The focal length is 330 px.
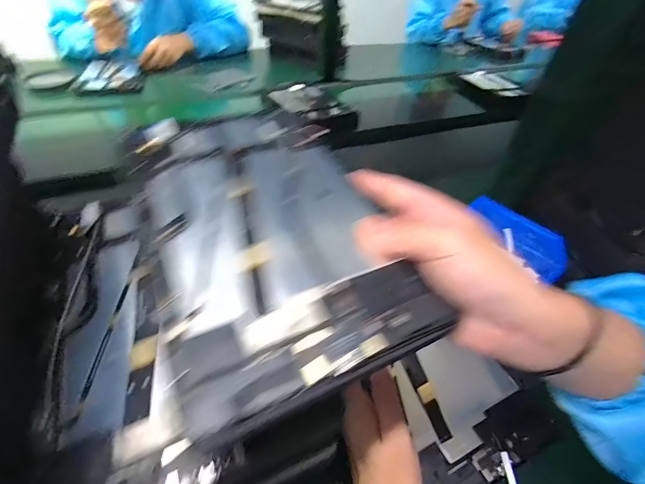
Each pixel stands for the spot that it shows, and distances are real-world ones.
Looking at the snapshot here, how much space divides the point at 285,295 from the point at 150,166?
147 mm

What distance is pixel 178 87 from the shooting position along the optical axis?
1.180 m

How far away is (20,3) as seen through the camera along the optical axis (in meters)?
1.188

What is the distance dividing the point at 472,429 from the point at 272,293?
258 millimetres

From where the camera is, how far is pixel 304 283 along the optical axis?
0.187m

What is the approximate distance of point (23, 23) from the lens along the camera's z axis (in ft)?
3.944

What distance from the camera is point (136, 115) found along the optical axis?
112.1 centimetres

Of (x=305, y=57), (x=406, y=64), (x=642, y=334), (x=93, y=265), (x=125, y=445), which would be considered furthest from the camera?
(x=406, y=64)

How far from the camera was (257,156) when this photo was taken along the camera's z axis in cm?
26.3

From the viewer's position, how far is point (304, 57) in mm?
1141

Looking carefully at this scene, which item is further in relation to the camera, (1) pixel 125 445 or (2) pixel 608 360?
(2) pixel 608 360

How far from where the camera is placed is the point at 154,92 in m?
1.149

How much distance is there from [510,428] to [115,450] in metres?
0.321

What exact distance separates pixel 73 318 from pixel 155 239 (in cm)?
8.2

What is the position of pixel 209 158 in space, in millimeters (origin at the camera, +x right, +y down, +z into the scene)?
(-85, -63, 250)

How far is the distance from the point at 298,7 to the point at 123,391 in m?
1.225

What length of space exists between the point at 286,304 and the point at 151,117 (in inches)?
50.10

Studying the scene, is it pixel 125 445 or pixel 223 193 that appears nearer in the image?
pixel 125 445

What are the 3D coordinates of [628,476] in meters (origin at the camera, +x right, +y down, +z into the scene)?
(0.197, 0.151, 0.214)

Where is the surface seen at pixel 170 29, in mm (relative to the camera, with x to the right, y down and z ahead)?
(-544, -759, 1187)

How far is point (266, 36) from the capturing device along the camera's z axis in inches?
47.62

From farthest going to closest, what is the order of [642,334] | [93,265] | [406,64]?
1. [406,64]
2. [93,265]
3. [642,334]

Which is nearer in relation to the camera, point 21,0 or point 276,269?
point 276,269
